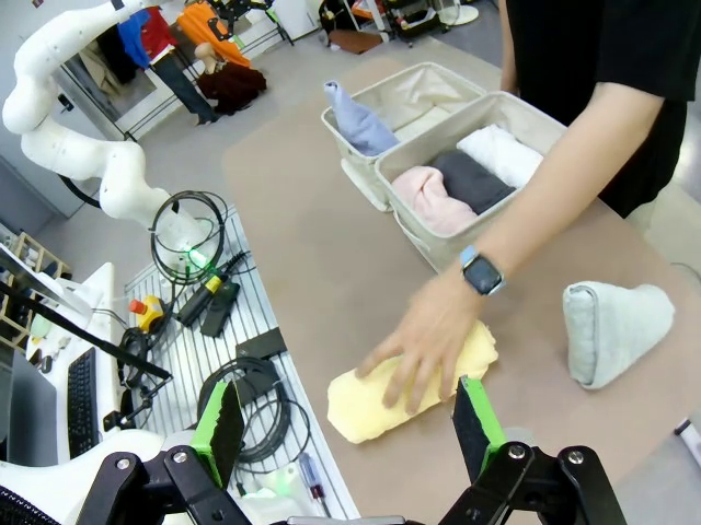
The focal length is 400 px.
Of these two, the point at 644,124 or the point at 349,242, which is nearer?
the point at 644,124

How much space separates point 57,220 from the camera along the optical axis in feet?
13.109

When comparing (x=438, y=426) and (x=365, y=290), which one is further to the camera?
(x=365, y=290)

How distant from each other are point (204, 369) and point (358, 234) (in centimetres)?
50.6

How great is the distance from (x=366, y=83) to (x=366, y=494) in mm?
998

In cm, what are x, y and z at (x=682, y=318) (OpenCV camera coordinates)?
(48.8, 7.0, 43.6)

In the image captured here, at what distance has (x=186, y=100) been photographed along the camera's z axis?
3.243 m

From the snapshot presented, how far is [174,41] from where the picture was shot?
2.947m

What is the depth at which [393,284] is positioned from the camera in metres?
0.658

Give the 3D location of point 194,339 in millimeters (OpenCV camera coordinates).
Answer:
(-404, 176, 961)

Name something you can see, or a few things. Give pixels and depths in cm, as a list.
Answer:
- pink towel (427, 197): 60.5 cm

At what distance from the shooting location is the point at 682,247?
127.7 cm

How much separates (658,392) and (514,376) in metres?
0.217

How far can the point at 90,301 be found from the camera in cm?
116.7

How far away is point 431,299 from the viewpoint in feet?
1.494

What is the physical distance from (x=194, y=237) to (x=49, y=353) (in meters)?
0.772

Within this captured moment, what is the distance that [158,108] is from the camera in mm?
3872

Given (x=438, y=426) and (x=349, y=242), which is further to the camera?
(x=349, y=242)
